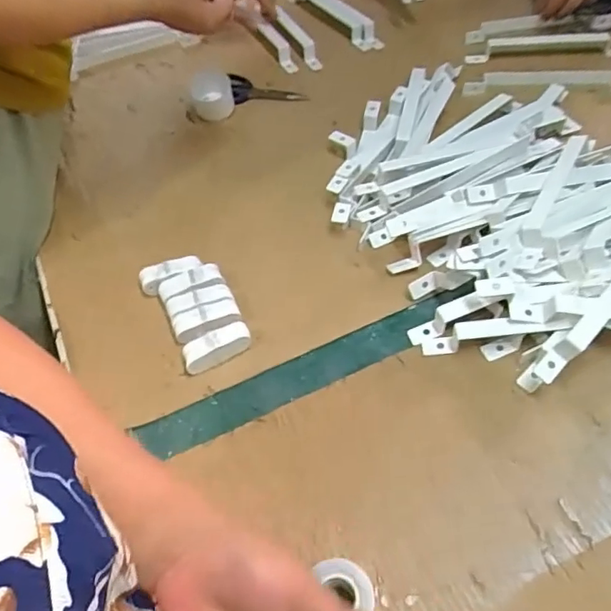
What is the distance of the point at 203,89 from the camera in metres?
0.926

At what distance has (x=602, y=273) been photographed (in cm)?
57.6

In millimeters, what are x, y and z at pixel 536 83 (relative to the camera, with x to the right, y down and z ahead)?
(371, -357, 897)

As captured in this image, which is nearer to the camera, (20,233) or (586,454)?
(586,454)

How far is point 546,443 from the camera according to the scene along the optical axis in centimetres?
54.3

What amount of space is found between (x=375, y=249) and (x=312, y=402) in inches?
9.14

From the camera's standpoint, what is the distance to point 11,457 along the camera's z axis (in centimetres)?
20.1

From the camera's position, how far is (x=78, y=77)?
39.90 inches

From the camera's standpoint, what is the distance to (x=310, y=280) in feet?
2.257

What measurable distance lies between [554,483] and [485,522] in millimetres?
78

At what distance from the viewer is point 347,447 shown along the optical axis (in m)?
0.546

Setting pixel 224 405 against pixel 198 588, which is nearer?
pixel 198 588

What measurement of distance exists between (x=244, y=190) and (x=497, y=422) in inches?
18.90

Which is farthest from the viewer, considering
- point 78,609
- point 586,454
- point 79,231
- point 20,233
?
point 79,231

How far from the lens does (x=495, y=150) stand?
0.724 meters

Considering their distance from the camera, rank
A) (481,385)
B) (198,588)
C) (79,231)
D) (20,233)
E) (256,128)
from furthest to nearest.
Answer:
(256,128) > (79,231) > (20,233) > (481,385) > (198,588)

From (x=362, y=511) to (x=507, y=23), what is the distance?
0.873 m

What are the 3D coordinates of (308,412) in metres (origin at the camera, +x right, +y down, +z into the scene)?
(0.003, 0.111, 0.572)

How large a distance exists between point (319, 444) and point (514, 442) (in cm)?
19.3

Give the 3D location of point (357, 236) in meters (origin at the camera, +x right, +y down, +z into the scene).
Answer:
(0.067, -0.089, 0.717)

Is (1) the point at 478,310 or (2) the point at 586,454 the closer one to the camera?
(2) the point at 586,454

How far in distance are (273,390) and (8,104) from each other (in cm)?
44.2

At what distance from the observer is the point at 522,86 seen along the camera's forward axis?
2.947 feet
